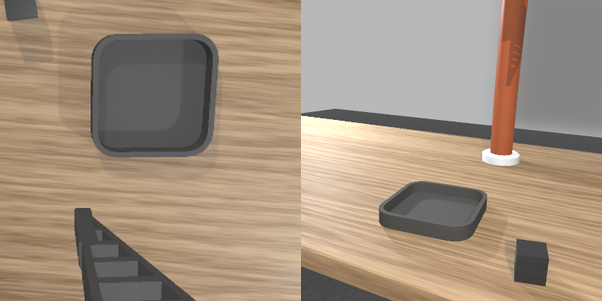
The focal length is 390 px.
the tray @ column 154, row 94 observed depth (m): 0.462
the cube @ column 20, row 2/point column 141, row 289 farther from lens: cube @ column 20, row 2
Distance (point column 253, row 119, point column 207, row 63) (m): 0.091
